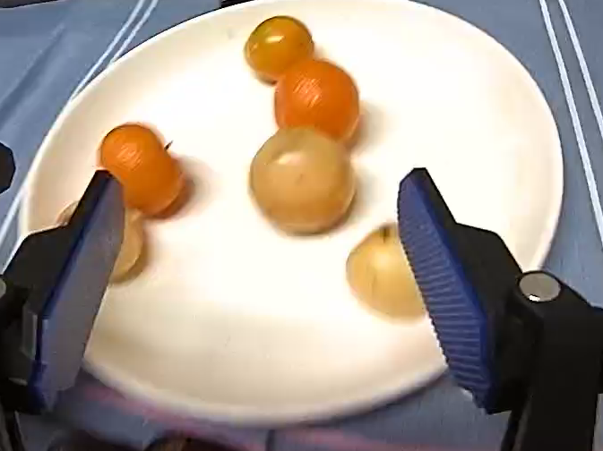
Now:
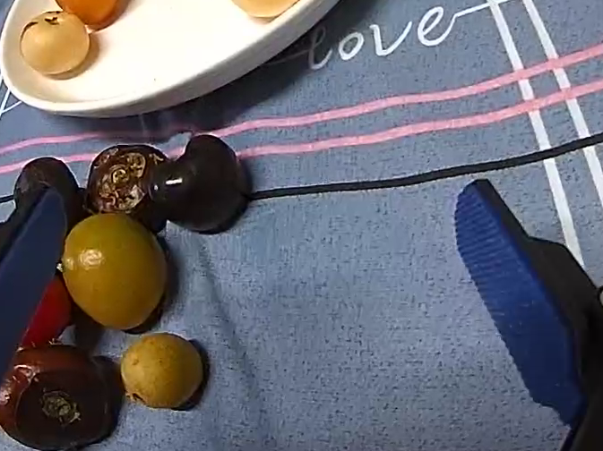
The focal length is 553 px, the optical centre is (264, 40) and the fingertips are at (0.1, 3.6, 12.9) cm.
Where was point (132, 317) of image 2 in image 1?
out of view
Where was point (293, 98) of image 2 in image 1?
[399, 423]
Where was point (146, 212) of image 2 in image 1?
out of view
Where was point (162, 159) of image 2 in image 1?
out of view
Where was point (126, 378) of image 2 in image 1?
out of view
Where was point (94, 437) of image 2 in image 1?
out of view
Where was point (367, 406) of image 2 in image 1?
out of view
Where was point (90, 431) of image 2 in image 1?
out of view
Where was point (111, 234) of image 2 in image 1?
out of view
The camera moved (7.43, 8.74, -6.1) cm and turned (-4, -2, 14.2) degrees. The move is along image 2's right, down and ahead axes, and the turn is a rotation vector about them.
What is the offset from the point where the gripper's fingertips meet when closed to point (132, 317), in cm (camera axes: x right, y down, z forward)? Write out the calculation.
In image 1: out of view, so can't triangulate
Depth ~ 16.8 cm
Right of the camera ~ -4.5 cm
Down from the camera ~ 9.5 cm
Offset = (right, down, depth) - fingertips = (-4.5, 9.5, 16.8) - (0.1, 3.6, 12.9) = (-4.6, 5.9, 3.9) cm
Would the fingertips close on that exact spot? no
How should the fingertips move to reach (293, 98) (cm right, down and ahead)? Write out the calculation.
In image 1: (399, 423)
Lens distortion: too large to triangulate
Depth ~ 22.8 cm
Right of the camera = (x - centre x) * depth / focal length = (293 - 264) * 22.8 / 553 = 1.2 cm
Down from the camera = (y - centre y) * depth / focal length = (98 - 40) * 22.8 / 553 = 2.4 cm
Offset = (right, down, depth) - fingertips = (1.2, 2.4, 22.8) - (0.1, 3.6, 12.9) = (1.1, -1.2, 9.9) cm
Would the fingertips close on that exact spot? no
